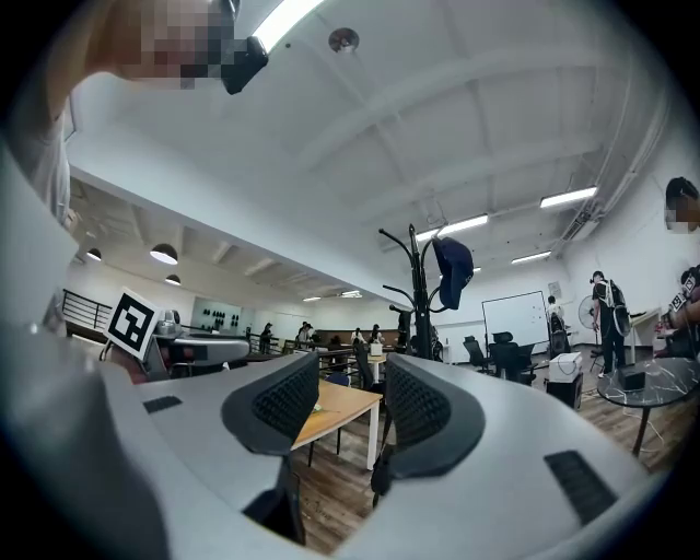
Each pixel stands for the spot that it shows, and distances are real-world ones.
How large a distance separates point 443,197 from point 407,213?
2.602ft

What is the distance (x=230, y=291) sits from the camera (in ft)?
16.781

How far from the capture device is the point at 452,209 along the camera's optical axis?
295.9 centimetres

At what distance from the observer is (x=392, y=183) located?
2.652 m

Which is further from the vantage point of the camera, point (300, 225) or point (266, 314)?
point (266, 314)

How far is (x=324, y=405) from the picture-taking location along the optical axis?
994mm

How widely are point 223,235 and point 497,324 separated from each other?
4.200 metres

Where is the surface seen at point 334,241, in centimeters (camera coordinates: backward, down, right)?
(-284.8, -63.1, -29.6)

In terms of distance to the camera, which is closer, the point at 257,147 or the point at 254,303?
the point at 257,147

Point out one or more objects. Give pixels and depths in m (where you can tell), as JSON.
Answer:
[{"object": "bag", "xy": [381, 469]}, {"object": "rack", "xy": [418, 278], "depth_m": 0.626}]

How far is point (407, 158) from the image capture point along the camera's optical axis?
7.152ft

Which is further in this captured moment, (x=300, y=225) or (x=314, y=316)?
(x=314, y=316)

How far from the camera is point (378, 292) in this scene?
3836mm

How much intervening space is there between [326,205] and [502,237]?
4518 mm

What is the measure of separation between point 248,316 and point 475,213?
757.1 centimetres

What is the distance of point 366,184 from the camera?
272.3 centimetres

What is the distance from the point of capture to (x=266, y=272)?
5.495 m

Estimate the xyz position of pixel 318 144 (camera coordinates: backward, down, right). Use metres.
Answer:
(-2.046, -1.962, -0.477)
